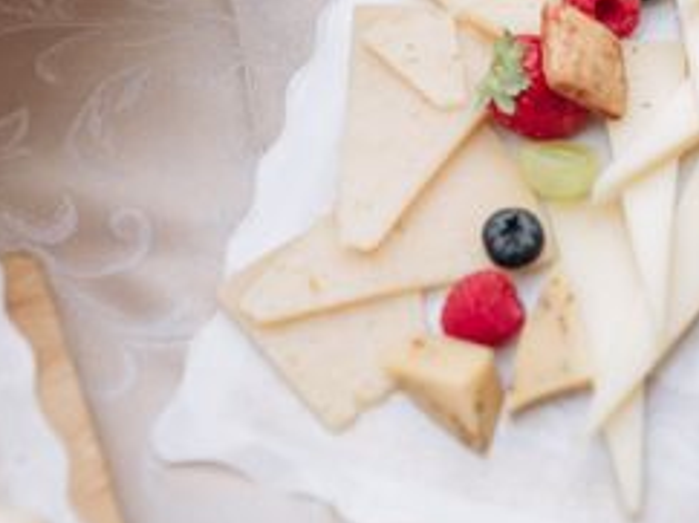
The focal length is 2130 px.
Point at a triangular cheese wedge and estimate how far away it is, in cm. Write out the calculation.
Position in the image: (405, 249)
Opposite edges: (249, 316), (524, 180)
Apparent size = √((524 - 249)² + (316 - 180)²) = 307 px
Physical size ≈ 8.3 cm
Distance = focal length × physical size / apparent size = 2130 × 8.3 / 307 = 57.6 cm
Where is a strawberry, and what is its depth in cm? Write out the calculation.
Position in the image: (527, 93)
Opposite edges: (495, 41), (561, 140)
Apparent size = √((561 - 495)² + (140 - 41)²) = 119 px
Physical size ≈ 3.3 cm
Distance = focal length × physical size / apparent size = 2130 × 3.3 / 119 = 59.1 cm
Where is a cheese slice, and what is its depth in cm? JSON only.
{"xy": [697, 249], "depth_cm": 57.1}
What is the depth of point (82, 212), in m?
0.634
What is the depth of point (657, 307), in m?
0.557
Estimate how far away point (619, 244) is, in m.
0.578
